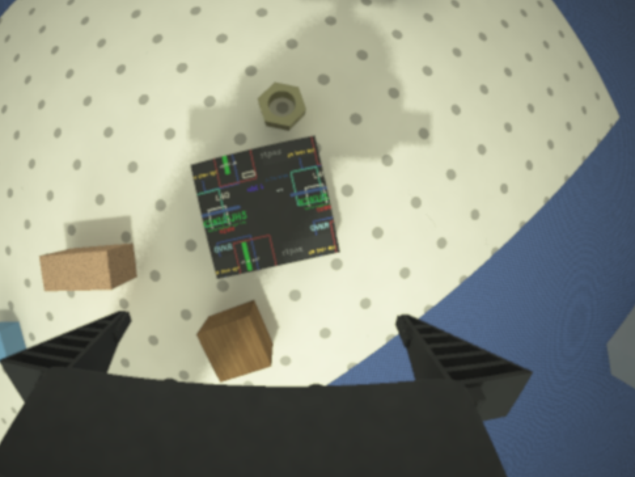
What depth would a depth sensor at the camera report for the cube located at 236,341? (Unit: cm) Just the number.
26.7
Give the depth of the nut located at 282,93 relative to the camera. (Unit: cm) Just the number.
28.8
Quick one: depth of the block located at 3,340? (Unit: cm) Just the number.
25.2
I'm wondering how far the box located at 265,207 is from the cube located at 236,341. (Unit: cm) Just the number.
11.4
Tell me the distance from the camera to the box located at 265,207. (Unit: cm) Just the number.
26.1
